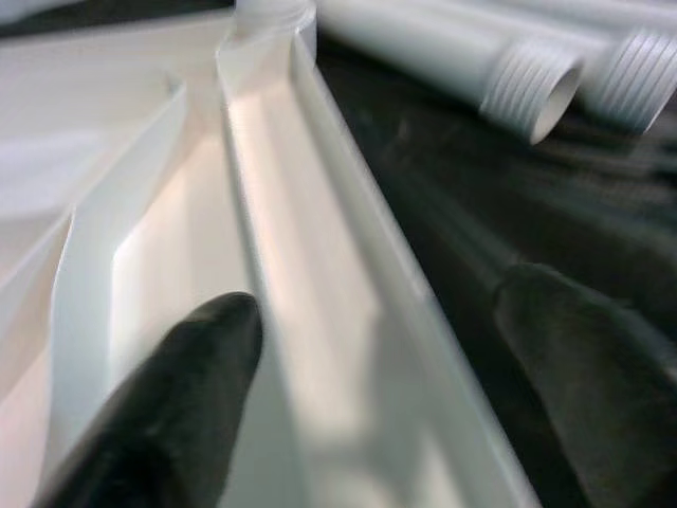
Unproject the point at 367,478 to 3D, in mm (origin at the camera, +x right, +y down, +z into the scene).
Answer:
(7, 63, 121)

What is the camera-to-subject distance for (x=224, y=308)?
0.090m

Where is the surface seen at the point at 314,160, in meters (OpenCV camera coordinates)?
(-0.014, -0.045, 0.206)

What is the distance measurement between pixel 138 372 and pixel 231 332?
0.058 ft

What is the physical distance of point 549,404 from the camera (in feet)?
0.272

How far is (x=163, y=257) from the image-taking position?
17.7 cm

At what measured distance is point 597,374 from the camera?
0.069 m

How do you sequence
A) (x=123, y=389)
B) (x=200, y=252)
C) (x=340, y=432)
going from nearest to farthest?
(x=123, y=389), (x=340, y=432), (x=200, y=252)

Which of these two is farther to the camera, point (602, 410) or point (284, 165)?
point (284, 165)

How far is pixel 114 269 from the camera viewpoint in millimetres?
174

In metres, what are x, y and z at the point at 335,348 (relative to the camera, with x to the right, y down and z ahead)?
(-0.002, 0.031, 0.143)

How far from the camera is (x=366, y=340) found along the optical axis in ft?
0.470

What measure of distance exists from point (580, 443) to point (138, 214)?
0.588 ft

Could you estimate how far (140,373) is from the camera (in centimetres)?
6.7

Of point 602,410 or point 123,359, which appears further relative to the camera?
point 123,359

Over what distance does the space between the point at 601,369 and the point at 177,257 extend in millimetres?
155

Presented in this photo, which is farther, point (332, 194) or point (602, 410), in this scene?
point (332, 194)

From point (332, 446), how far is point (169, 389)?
0.077 metres

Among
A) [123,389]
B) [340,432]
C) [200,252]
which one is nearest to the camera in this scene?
[123,389]

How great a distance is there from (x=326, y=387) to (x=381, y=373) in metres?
0.018

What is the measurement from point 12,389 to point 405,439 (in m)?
0.122

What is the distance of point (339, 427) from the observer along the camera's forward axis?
0.420 ft

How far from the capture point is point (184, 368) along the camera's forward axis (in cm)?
6.5
